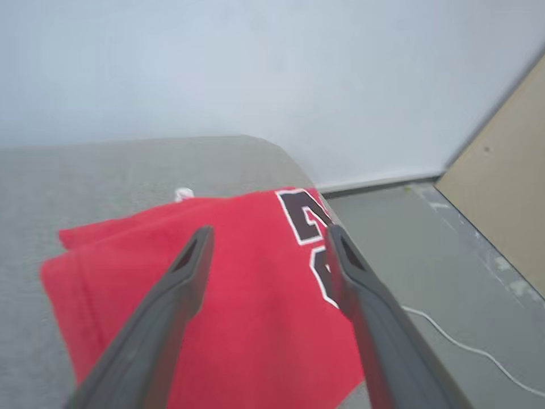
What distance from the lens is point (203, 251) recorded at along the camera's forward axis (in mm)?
96

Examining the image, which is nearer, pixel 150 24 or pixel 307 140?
pixel 150 24

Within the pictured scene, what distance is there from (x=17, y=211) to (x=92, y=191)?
0.061 metres

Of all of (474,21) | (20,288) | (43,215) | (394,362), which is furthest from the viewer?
(474,21)

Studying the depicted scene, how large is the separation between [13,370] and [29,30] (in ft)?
1.277

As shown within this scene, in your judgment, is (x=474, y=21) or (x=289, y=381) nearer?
(x=289, y=381)

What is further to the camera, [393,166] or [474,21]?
[393,166]

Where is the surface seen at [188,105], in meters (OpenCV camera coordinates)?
(-0.143, -0.167, 0.484)

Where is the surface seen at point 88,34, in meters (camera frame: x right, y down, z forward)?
(-0.239, -0.221, 0.368)

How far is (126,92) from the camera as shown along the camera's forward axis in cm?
43.3

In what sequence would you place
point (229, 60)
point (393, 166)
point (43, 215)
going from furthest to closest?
point (393, 166), point (229, 60), point (43, 215)

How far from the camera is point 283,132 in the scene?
1.965ft

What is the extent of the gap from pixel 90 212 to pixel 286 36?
402 millimetres

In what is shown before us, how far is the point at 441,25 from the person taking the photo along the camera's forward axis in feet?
1.846

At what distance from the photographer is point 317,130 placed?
631mm

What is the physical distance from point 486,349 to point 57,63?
1.008 metres

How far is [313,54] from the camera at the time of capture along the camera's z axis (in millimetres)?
506

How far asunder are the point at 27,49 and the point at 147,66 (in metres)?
0.143

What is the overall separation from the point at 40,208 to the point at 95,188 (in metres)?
0.049

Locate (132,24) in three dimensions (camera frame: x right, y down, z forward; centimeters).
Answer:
(-18.6, -24.0, 38.1)

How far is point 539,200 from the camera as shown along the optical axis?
2.563ft

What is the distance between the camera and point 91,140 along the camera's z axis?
0.456m

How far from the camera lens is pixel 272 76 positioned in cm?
50.7
